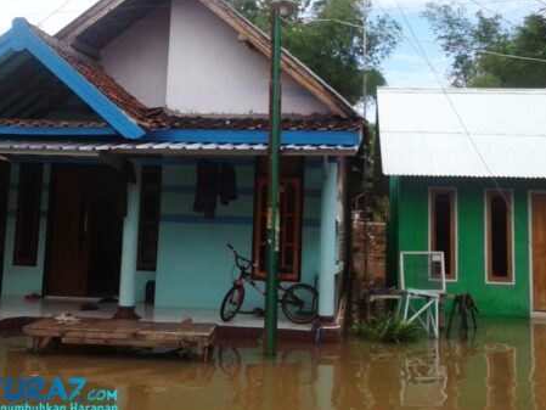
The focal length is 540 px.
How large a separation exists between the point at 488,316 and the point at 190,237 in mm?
5799

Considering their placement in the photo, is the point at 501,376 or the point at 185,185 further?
the point at 185,185

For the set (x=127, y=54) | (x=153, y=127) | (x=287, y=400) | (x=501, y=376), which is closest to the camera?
(x=287, y=400)

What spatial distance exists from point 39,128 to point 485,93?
10096mm

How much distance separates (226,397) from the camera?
528cm

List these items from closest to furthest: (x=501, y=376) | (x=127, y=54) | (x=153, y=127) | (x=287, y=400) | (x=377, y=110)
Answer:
(x=287, y=400) → (x=501, y=376) → (x=153, y=127) → (x=127, y=54) → (x=377, y=110)

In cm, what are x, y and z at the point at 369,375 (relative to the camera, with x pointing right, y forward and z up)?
(109, 616, -193)

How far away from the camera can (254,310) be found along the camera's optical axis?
865 centimetres

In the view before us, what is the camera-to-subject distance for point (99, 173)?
1062 cm

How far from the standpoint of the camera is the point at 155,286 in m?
9.10

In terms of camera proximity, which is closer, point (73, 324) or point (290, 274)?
point (73, 324)

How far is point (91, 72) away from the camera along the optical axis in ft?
28.1

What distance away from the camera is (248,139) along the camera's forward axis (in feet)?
25.6

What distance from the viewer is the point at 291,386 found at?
5678 millimetres

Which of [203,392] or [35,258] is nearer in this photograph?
[203,392]

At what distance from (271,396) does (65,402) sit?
1.93 meters

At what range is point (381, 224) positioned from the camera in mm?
17492

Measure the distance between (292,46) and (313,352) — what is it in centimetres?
1866

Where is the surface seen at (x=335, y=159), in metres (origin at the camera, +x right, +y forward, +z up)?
(0.90, 7.88, 0.65)

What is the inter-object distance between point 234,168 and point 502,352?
4.78 meters

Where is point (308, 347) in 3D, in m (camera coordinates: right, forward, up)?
(0.48, 7.34, -1.92)

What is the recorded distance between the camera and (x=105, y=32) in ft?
31.9

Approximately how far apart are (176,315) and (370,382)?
3476 mm
